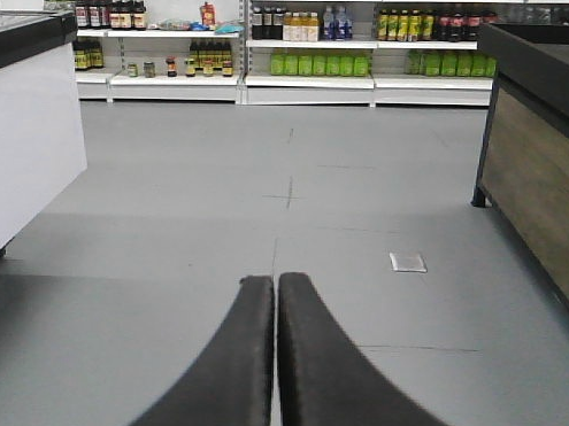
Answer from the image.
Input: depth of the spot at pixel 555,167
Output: approx. 6ft
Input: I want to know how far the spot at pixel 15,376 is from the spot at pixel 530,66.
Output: approx. 5ft
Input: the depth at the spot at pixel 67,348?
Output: approx. 5ft
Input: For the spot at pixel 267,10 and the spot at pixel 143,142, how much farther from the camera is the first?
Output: approx. 2ft
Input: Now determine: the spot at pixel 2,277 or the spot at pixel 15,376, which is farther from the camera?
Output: the spot at pixel 2,277
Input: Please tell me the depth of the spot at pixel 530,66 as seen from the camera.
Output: approx. 6ft
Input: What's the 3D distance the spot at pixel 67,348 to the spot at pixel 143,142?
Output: approx. 6ft
